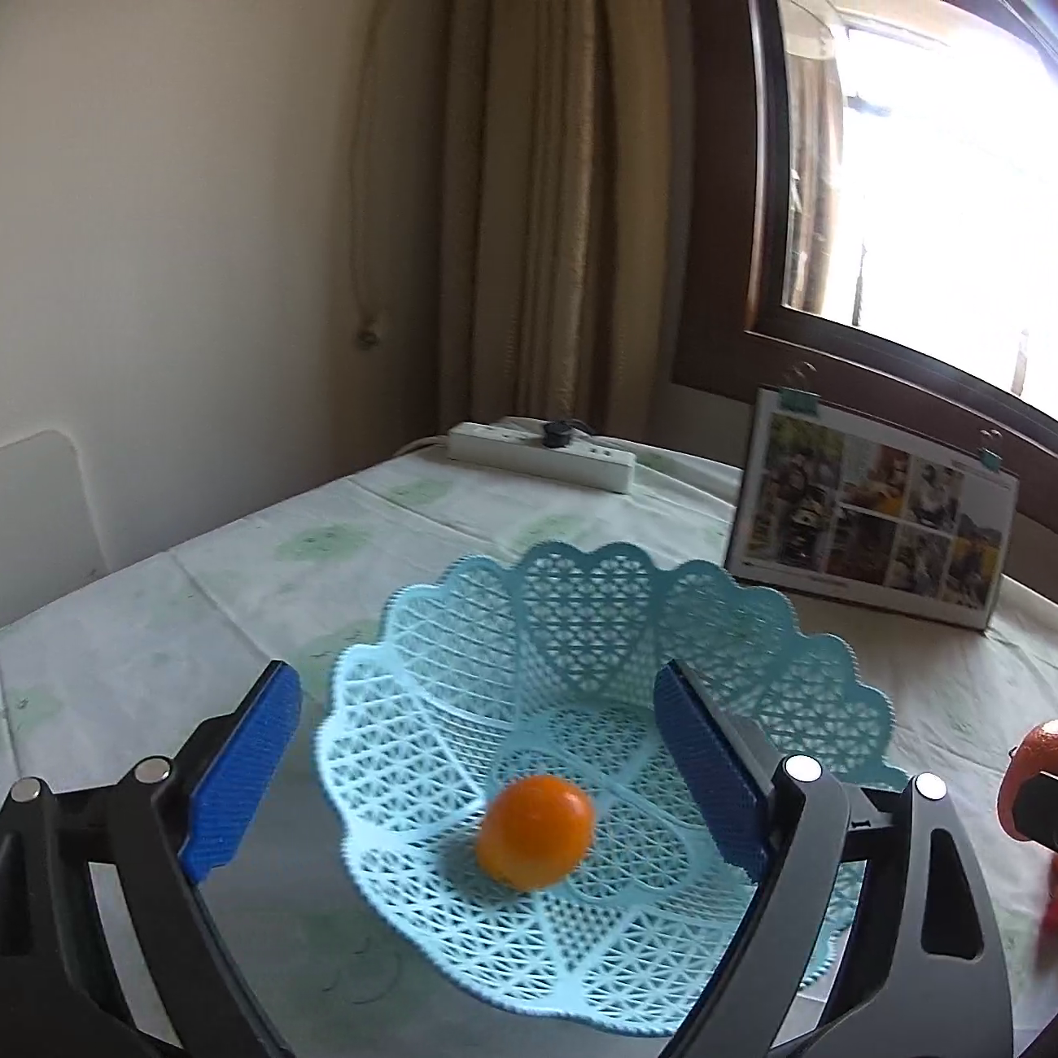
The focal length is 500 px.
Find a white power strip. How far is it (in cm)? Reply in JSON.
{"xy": [589, 465], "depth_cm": 45.8}
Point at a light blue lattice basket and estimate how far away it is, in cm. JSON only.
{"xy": [499, 674], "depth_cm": 22.3}
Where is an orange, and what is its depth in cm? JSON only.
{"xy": [535, 835], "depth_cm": 13.3}
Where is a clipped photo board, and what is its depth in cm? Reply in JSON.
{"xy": [851, 509], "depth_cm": 29.5}
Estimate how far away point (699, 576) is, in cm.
23.4
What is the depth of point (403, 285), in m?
0.743
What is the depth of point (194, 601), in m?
0.272
